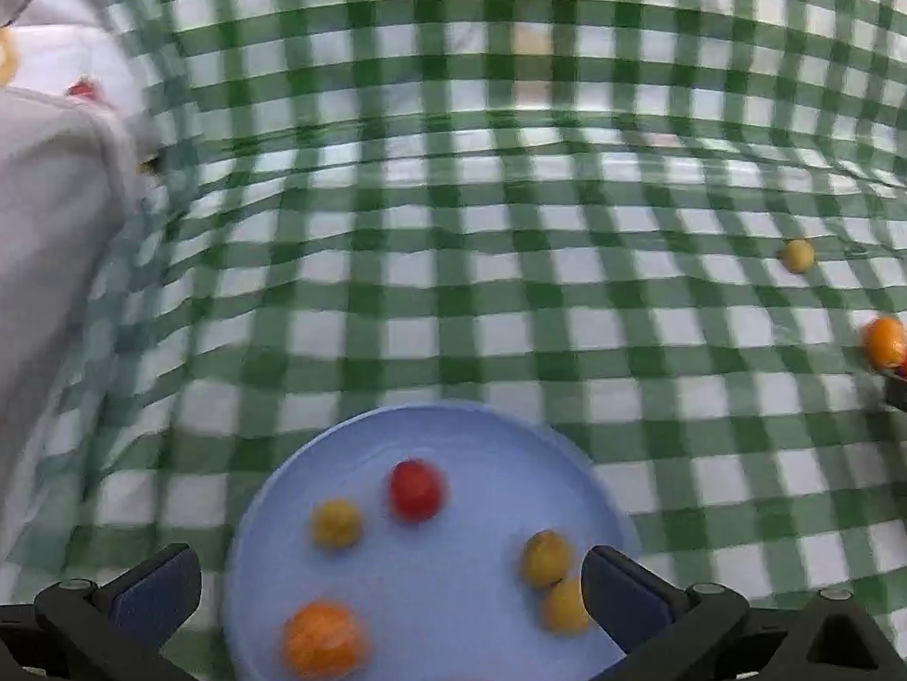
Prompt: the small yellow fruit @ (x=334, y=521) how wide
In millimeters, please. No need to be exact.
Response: 26

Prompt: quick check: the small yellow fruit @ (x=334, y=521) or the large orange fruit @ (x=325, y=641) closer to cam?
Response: large orange fruit

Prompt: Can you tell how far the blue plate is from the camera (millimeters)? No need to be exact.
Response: 273

